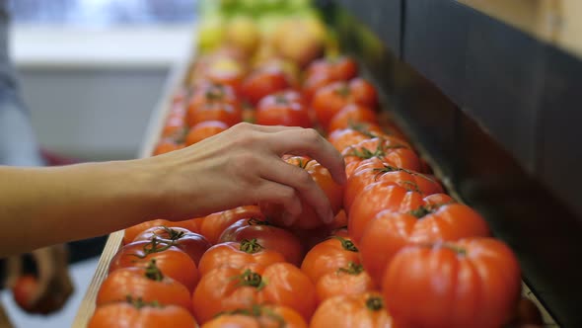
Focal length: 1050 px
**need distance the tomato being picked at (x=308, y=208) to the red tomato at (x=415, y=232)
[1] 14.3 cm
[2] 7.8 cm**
[1] 14.3 cm

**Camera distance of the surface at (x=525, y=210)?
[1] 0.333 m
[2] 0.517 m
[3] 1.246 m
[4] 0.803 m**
[4] 0.803 m

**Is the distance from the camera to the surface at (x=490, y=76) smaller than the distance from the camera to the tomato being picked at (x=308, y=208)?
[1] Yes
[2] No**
[1] Yes

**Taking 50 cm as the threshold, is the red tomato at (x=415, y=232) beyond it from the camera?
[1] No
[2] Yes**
[2] Yes

